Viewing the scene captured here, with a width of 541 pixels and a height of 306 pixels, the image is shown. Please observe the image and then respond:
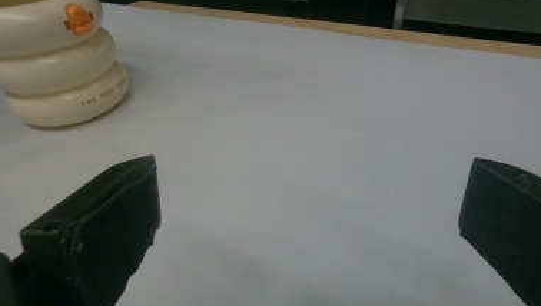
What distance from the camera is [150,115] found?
0.943 feet

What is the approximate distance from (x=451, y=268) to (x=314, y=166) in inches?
4.00

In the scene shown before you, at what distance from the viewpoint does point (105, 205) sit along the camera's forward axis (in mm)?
64

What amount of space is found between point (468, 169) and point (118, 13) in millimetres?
602

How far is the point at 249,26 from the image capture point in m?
0.461

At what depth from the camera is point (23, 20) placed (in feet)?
0.732

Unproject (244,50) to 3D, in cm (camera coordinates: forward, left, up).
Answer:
(39.1, 3.3, 12.9)

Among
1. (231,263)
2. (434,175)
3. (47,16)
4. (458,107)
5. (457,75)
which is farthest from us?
(457,75)

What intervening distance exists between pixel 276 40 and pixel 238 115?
17.8 centimetres

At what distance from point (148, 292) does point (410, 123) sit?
0.724ft

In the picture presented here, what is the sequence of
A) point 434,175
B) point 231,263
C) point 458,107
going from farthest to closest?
point 458,107 > point 434,175 > point 231,263

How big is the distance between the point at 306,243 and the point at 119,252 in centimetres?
12.1

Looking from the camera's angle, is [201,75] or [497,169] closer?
[497,169]

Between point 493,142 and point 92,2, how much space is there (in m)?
0.335

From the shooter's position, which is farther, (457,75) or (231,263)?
(457,75)

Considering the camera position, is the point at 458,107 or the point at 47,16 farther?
the point at 458,107

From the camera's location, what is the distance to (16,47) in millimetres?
229

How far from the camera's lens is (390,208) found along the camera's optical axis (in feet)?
0.616

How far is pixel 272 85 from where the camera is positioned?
0.316 metres

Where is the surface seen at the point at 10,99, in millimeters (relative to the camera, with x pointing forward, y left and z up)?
(262, 216, 45)

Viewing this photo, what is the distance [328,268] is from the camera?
0.161 m

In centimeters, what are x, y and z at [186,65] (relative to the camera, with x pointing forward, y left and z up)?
(36.8, 9.8, 10.4)

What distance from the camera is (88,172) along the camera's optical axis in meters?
0.231
